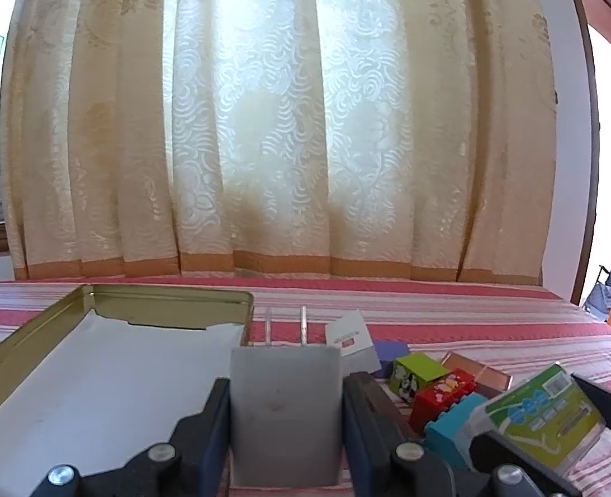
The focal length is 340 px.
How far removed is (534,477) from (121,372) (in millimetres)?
293

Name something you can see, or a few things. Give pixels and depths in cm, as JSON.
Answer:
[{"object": "grey plug adapter", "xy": [285, 412], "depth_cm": 9.6}]

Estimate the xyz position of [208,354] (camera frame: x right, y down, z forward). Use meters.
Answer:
(-0.089, 0.095, 0.293)

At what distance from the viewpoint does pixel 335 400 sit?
9.9cm

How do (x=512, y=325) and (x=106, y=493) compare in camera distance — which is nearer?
(x=106, y=493)

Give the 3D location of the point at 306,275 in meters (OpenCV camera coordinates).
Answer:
(0.002, 0.044, 0.564)

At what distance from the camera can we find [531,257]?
64.1 centimetres

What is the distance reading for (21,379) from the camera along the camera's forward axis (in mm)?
197

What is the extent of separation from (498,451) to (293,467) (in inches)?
3.06

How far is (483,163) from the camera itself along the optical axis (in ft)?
1.811

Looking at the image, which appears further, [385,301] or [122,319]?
[385,301]

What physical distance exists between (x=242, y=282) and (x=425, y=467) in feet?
1.567

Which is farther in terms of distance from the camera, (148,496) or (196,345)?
(196,345)

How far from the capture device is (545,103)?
1.765 ft

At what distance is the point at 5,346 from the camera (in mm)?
184

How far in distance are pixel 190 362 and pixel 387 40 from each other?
0.535 metres

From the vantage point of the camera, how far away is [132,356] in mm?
272

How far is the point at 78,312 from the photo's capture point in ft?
0.991
